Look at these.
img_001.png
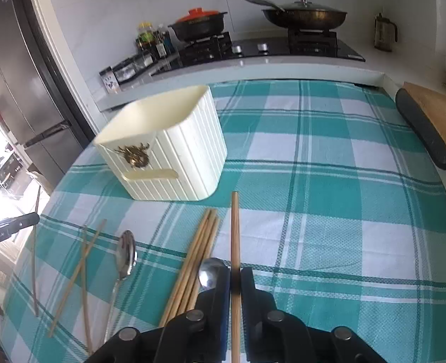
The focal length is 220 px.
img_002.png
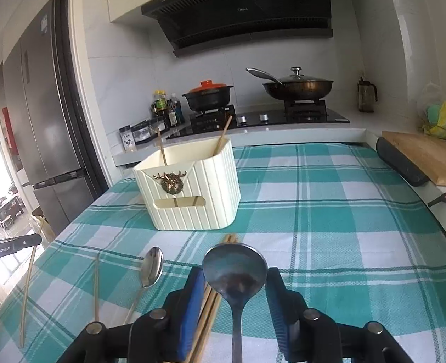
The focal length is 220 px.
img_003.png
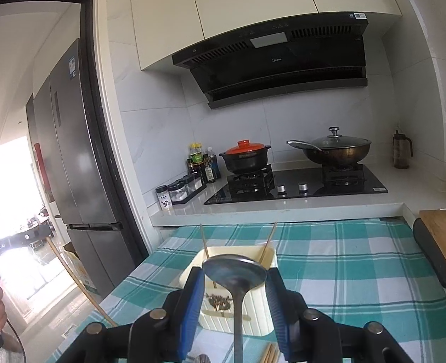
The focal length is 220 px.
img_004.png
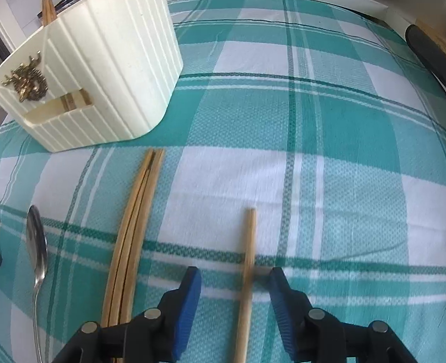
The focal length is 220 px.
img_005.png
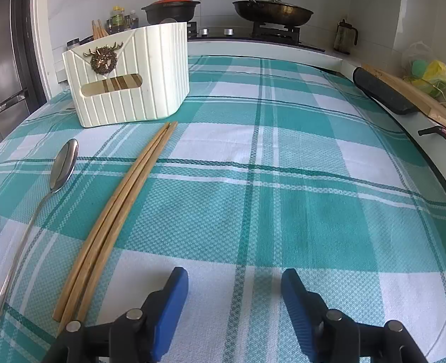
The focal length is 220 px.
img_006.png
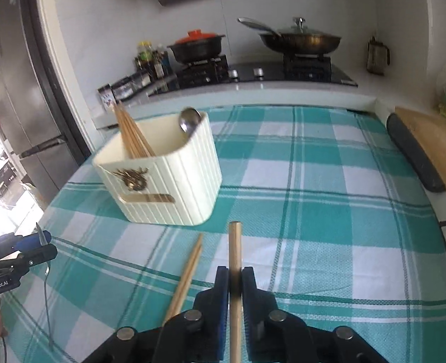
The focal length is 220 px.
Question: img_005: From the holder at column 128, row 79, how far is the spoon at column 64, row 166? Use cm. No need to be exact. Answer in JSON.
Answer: {"answer_cm": 12}

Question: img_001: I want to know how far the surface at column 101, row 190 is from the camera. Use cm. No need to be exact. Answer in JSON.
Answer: {"answer_cm": 39}

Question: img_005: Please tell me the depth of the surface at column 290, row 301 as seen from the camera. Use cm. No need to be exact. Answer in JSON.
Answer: {"answer_cm": 9}

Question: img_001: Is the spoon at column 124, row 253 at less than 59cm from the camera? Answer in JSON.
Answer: {"answer": true}

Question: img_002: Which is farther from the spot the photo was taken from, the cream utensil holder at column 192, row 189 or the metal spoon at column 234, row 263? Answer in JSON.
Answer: {"answer": "cream utensil holder"}

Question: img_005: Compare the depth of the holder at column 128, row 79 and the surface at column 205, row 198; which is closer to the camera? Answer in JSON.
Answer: {"answer": "surface at column 205, row 198"}

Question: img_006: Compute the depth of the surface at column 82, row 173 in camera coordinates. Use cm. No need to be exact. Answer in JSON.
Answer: {"answer_cm": 54}

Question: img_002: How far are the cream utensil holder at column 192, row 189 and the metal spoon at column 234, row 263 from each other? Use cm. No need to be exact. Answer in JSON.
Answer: {"answer_cm": 22}

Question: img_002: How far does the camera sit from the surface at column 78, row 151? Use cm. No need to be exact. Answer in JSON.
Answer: {"answer_cm": 86}

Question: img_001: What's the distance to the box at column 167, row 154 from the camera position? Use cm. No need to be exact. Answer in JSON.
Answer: {"answer_cm": 25}

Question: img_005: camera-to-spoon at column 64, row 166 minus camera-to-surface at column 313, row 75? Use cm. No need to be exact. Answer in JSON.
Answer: {"answer_cm": -31}

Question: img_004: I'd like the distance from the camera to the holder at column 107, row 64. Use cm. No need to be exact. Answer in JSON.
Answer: {"answer_cm": 11}

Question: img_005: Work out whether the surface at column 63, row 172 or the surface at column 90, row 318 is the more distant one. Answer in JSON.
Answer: {"answer": "surface at column 63, row 172"}

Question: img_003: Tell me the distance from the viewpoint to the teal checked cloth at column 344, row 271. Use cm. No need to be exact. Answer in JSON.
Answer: {"answer_cm": 41}

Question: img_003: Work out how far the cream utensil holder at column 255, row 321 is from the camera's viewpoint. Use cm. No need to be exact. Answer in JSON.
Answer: {"answer_cm": 30}

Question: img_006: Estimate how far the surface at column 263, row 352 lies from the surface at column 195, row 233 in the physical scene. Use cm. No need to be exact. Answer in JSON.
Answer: {"answer_cm": 25}

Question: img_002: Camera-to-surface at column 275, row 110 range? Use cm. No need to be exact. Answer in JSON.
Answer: {"answer_cm": 110}

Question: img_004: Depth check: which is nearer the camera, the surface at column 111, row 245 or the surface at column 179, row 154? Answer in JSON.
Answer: {"answer": "surface at column 111, row 245"}

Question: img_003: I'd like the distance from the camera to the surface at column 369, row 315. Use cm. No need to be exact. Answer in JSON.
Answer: {"answer_cm": 27}

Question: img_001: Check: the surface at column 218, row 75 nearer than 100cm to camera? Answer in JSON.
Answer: {"answer": true}

